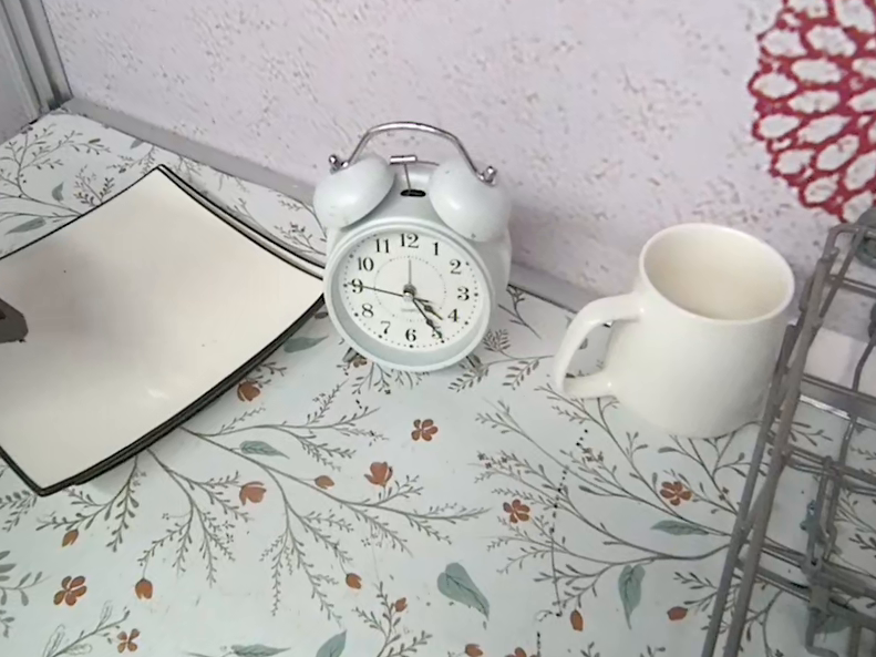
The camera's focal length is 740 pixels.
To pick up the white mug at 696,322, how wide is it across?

Close to 3.7in.

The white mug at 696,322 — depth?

About 15.2in.

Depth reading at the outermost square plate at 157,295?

Looks like 21.7in.

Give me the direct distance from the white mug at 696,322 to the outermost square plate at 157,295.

Best guess: 14.5in.

